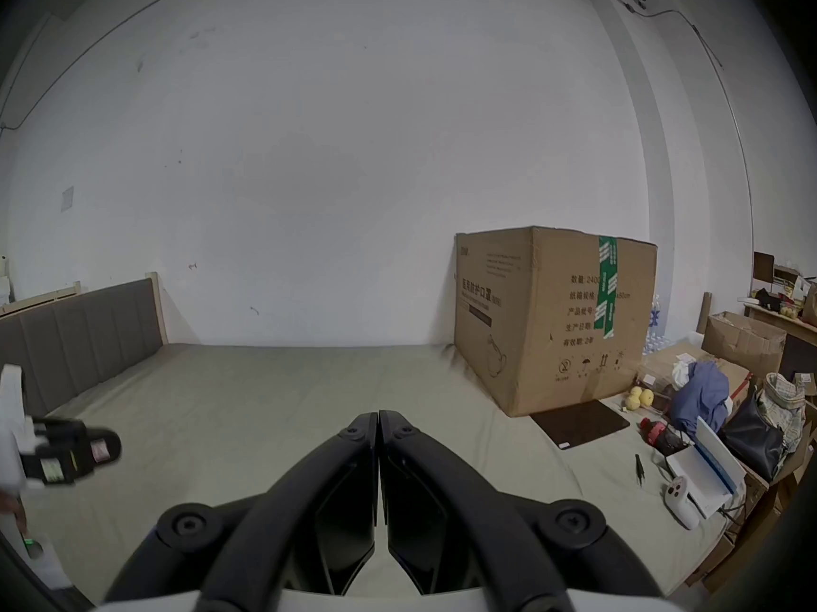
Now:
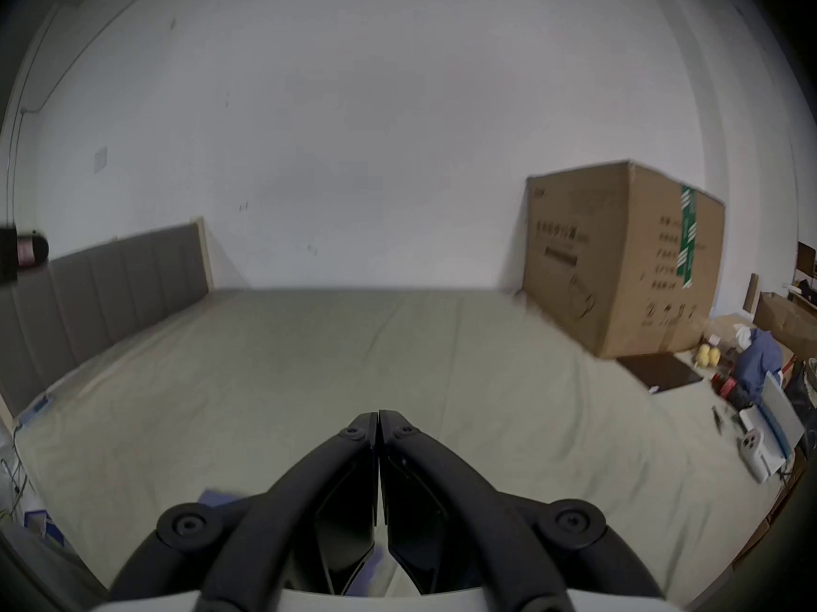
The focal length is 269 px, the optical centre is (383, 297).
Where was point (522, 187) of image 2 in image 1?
[451, 244]
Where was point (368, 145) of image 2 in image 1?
[304, 211]
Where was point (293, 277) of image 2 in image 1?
[239, 334]
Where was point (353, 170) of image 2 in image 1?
[290, 235]
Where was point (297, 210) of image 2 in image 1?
[241, 271]
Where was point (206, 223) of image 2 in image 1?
[159, 279]
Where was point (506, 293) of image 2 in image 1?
[436, 348]
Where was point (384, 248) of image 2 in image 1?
[319, 308]
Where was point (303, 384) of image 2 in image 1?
[233, 442]
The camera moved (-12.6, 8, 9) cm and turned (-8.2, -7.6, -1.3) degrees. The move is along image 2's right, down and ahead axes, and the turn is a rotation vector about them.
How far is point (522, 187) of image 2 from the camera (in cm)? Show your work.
Same point in image 1: (451, 244)
Lens distortion: too large to triangulate
Estimated depth: about 95.9 cm
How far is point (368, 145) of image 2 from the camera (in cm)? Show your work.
Same point in image 1: (304, 211)
Lens distortion: too large to triangulate
Estimated depth: about 97.3 cm
